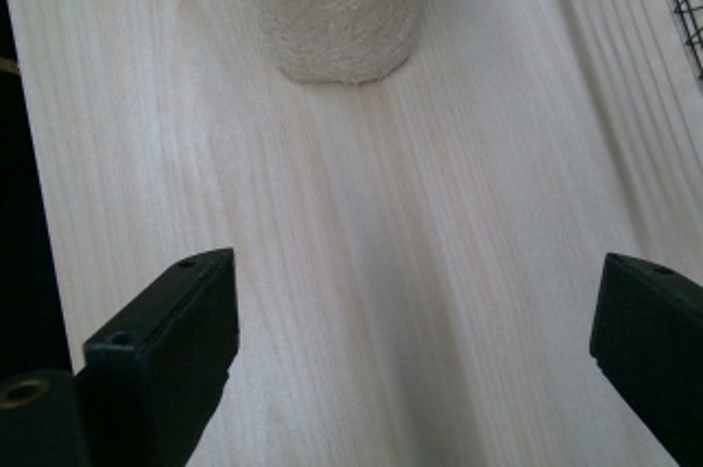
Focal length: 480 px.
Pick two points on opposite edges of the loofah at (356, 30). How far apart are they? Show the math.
True span ≈ 4.9 cm
Edge pixels: (265, 30), (413, 30)
Apparent span = 413 - 265 = 148 px
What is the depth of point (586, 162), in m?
0.168
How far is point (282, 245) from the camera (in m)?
0.171
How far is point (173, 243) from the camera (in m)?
0.174
